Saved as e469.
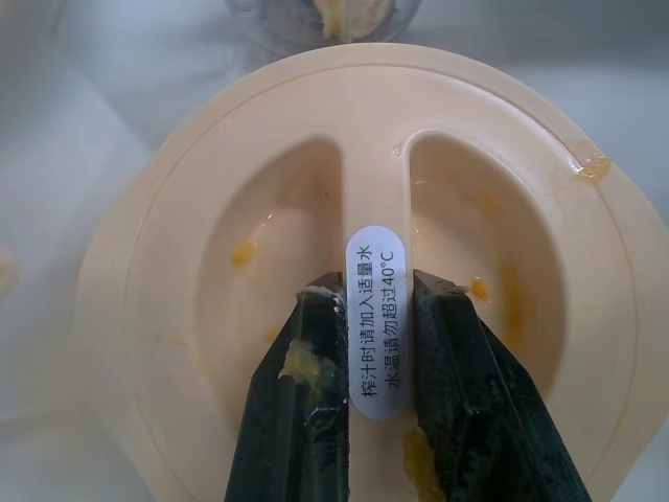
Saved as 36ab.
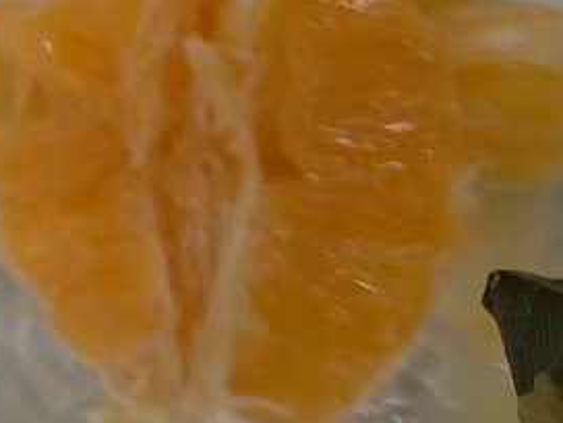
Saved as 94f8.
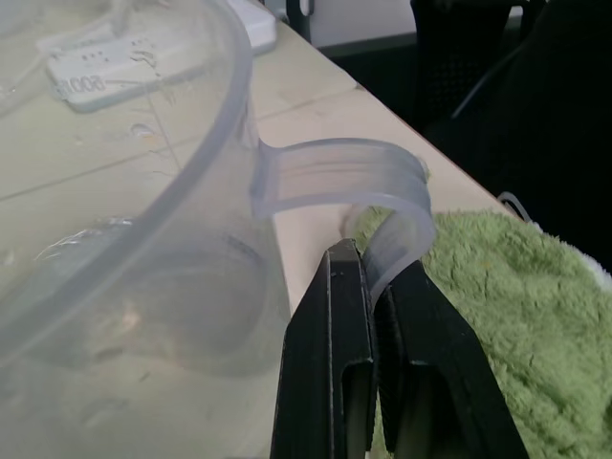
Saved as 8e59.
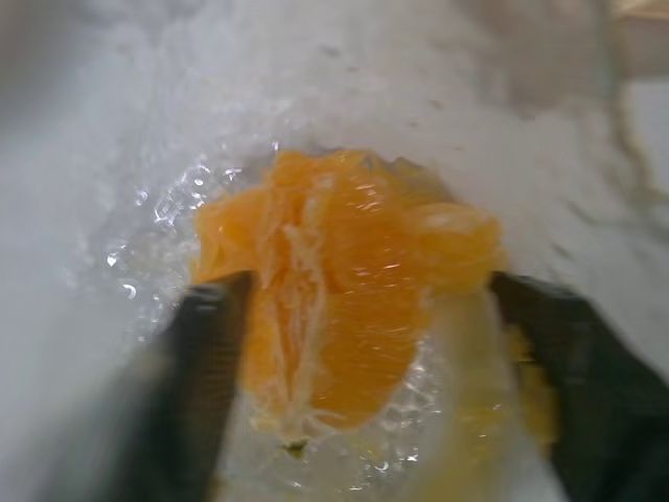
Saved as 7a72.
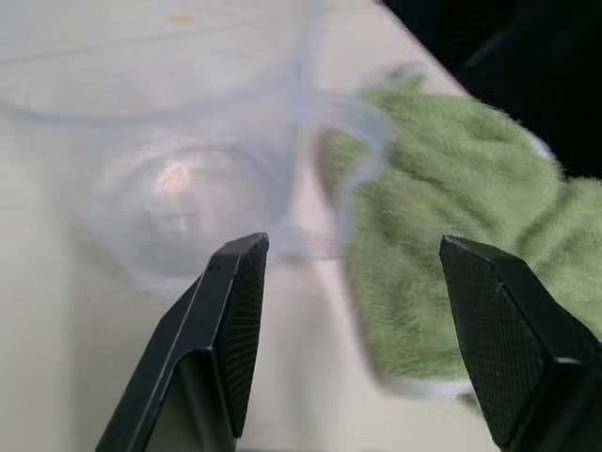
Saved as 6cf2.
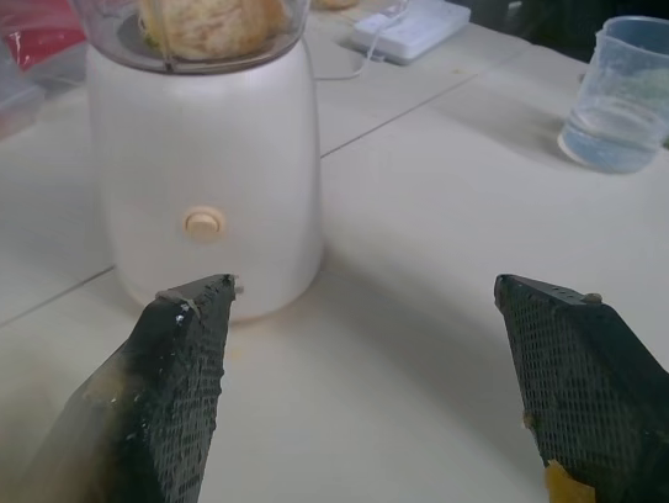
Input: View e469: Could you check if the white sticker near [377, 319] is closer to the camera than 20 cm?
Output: yes
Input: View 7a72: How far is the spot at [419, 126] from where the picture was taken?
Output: The depth is 19.2 cm.
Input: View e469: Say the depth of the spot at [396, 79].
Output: It's 11.5 cm away.
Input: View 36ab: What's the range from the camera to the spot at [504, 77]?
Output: 11.5 cm from the camera.
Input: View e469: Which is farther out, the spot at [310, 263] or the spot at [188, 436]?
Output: the spot at [310, 263]
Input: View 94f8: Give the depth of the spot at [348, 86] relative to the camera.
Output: Maybe 30.4 cm.
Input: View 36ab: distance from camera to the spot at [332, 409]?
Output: It's 10.7 cm away.
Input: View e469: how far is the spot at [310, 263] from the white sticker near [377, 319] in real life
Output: About 3.4 cm, straight-line.
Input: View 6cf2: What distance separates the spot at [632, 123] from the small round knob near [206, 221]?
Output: That's roughly 38.3 cm.
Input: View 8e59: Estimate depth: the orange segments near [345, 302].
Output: Close to 10.1 cm.
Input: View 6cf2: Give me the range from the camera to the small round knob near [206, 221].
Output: Roughly 24.1 cm from the viewpoint.
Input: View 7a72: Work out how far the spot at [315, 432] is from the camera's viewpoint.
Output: About 13.4 cm from the camera.
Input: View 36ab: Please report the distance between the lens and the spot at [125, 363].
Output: Depth: 10.7 cm.
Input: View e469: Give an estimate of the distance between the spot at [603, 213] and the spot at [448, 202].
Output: Around 4.0 cm, point to point.
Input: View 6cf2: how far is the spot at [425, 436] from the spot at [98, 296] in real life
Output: Close to 21.7 cm.
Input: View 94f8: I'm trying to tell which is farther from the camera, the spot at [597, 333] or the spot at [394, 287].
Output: That's the spot at [597, 333].
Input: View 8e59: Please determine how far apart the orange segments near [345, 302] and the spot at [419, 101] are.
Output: Roughly 7.1 cm in a straight line.
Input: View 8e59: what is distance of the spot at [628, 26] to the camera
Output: Estimated at 10.4 cm.
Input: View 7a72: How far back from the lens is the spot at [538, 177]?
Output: About 16.0 cm.
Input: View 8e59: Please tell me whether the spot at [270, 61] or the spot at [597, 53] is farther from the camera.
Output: The spot at [270, 61] is the farther one.
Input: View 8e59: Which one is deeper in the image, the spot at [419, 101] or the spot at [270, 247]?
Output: The spot at [419, 101], it's more distant.
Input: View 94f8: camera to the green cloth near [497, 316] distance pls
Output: The camera is 13.7 cm from the green cloth near [497, 316].
